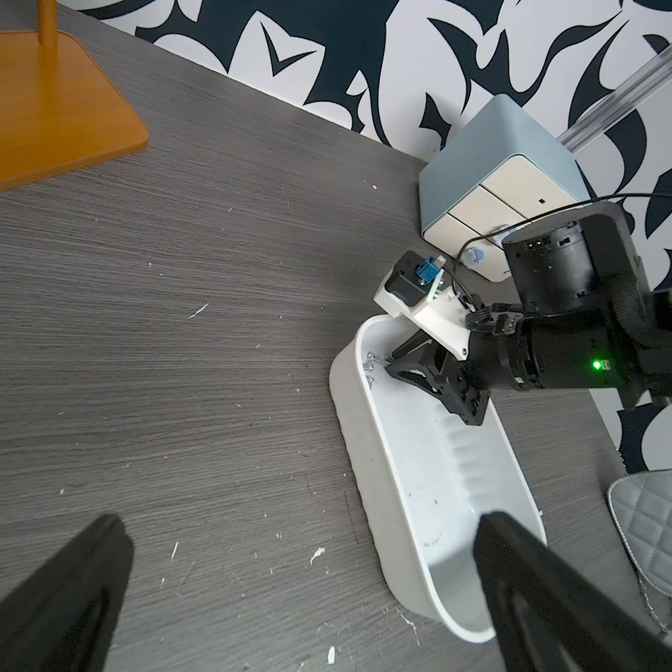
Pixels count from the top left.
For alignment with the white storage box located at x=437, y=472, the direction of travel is right.
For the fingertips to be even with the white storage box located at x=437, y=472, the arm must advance nine inches.
